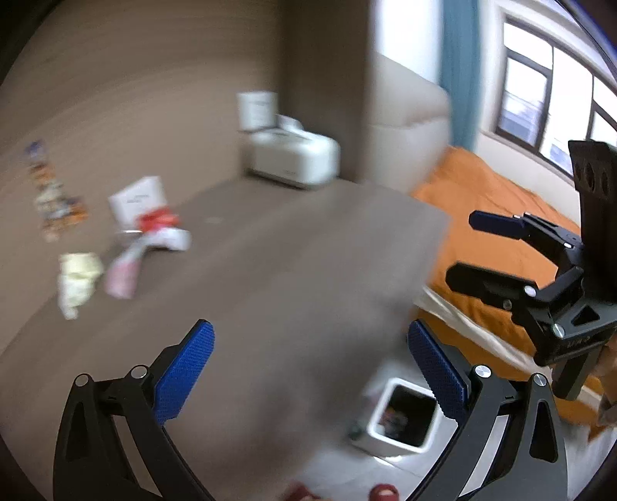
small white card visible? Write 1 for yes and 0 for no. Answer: 1
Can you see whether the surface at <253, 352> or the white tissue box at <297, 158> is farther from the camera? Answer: the white tissue box at <297, 158>
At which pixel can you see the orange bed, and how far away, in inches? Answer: <497, 190>, 45.7 inches
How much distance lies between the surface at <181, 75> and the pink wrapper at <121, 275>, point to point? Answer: 13.0 inches
